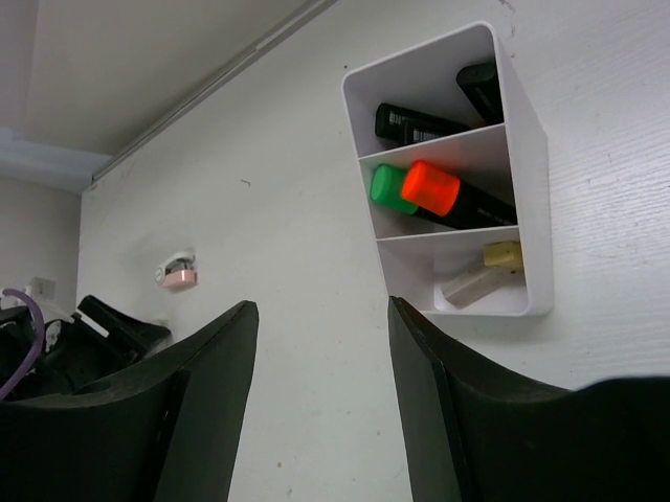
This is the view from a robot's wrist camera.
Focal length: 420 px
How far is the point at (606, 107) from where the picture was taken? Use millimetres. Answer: 285
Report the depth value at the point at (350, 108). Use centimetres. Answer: 26
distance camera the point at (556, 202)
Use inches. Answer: 12
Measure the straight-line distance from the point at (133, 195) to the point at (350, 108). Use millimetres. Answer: 565
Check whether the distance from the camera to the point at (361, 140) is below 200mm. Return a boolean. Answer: false
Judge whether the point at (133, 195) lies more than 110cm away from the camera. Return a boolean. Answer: false
